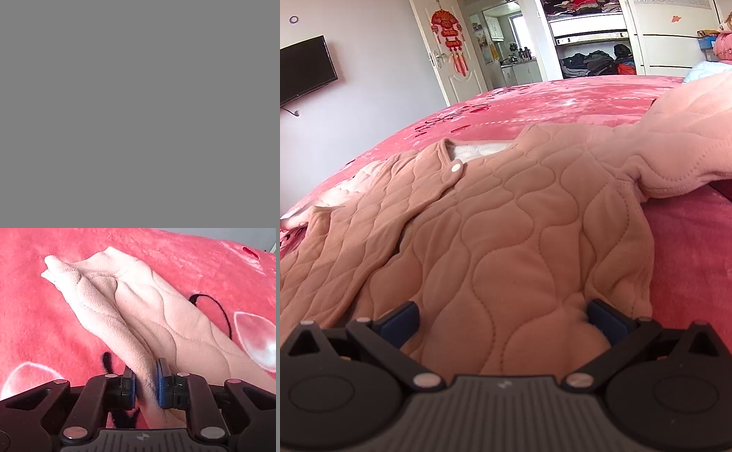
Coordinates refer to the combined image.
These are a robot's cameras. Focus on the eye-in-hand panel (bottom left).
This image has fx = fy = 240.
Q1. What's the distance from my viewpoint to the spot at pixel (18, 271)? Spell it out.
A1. Twenty centimetres.

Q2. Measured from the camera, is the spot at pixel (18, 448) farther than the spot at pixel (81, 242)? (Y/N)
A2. N.

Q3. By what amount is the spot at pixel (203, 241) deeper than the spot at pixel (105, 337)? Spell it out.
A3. Twenty-three centimetres.

